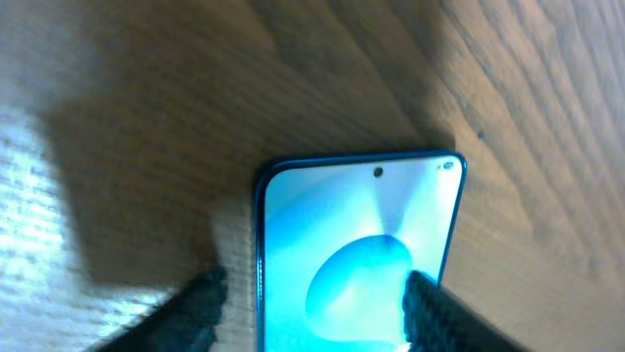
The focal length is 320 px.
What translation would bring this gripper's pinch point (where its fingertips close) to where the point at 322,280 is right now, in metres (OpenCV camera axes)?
(0.004, 0.001, 0.012)

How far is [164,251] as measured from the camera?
9.0 cm

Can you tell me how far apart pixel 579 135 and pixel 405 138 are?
0.11m

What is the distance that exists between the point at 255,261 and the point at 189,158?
3.9 centimetres

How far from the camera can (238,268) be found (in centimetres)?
10.1

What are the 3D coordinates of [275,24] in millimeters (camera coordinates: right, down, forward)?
(-10, -39, 82)

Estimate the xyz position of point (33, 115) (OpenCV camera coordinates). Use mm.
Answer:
(-61, -13, 68)

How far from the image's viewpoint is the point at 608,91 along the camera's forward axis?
0.15 m

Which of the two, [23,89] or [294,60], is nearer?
[23,89]

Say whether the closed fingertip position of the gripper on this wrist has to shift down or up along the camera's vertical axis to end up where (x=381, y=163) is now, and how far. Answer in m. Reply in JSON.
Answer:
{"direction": "up", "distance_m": 0.038}

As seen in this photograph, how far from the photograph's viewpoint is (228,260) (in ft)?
0.32

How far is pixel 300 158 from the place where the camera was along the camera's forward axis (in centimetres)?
9.7

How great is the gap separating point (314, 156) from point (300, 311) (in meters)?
0.05

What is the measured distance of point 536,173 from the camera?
15.1 centimetres

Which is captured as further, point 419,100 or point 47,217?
point 419,100

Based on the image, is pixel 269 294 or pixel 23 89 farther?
pixel 269 294

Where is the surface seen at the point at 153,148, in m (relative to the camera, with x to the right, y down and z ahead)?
(-0.041, -0.007, 0.080)

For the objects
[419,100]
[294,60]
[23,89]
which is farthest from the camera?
[419,100]

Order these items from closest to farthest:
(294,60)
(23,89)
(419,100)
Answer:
1. (23,89)
2. (294,60)
3. (419,100)

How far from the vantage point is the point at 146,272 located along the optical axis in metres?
0.09

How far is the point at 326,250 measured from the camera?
10.4cm

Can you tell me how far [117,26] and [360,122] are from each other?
0.07 metres

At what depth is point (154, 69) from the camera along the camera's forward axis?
7.4 centimetres

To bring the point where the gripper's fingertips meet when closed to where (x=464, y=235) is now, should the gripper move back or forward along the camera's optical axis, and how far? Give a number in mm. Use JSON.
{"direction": "forward", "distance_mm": 49}

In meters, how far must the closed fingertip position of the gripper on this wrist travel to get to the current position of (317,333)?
0.03

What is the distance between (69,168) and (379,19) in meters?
0.09

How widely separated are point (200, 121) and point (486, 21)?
102 mm
